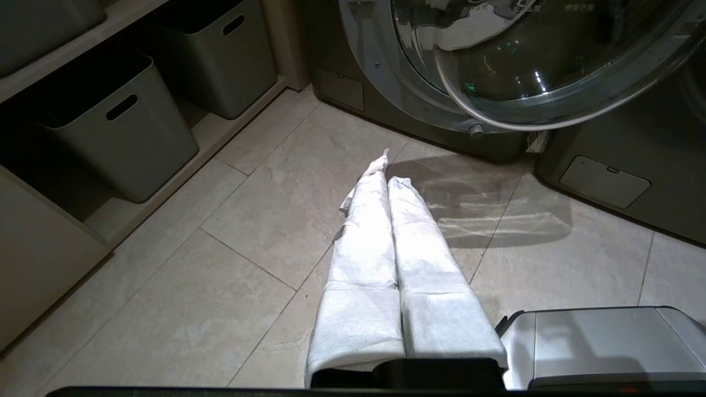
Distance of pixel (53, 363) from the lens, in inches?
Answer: Roughly 30.3 in
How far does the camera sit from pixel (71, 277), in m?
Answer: Roughly 0.832 m
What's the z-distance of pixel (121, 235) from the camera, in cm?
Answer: Roughly 90.8 cm
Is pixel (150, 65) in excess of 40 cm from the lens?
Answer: Yes
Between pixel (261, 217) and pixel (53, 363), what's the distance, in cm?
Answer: Roughly 54.1 cm
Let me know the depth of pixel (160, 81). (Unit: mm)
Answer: Roughly 813 mm
